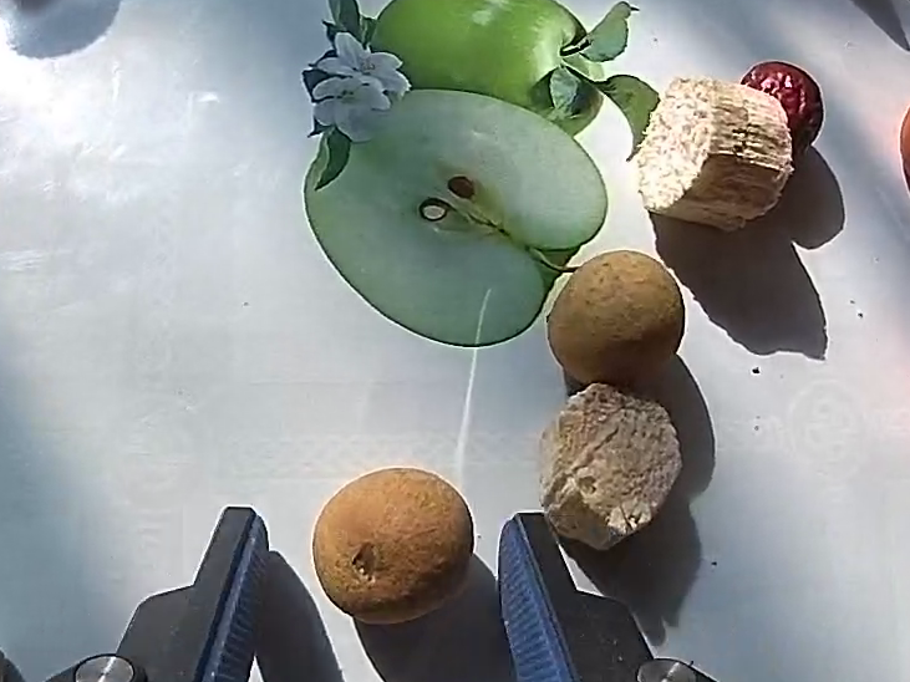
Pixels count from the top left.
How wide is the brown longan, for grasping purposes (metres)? 0.025 meters
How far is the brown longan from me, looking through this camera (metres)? 0.109 meters
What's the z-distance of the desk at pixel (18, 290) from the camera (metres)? 0.138 meters
